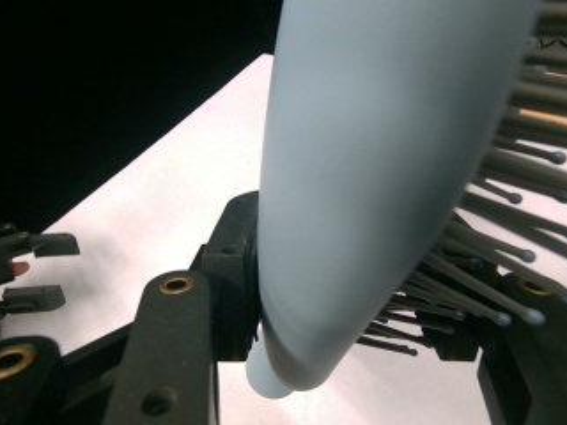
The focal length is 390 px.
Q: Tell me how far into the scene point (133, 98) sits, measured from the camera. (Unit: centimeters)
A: Close to 100.5 centimeters.
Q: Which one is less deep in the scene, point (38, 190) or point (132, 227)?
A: Point (132, 227) is closest.
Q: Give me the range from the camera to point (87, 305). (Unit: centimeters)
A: 38.8 centimeters from the camera.
